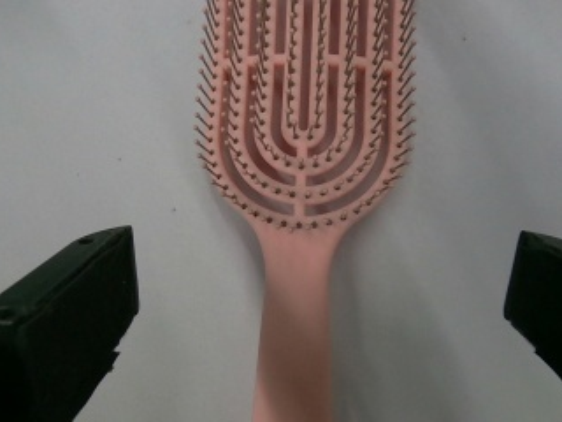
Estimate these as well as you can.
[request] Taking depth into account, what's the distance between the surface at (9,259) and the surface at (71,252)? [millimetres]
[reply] Estimated: 99 millimetres.
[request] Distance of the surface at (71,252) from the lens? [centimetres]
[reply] Estimated at 7.3 centimetres.
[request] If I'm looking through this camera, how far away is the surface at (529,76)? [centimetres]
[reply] 13.9 centimetres, roughly.
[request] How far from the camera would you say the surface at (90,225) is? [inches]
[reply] 5.8 inches, roughly.
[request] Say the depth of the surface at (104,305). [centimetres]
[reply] About 7.3 centimetres from the camera.
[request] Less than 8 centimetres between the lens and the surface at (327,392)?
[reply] no
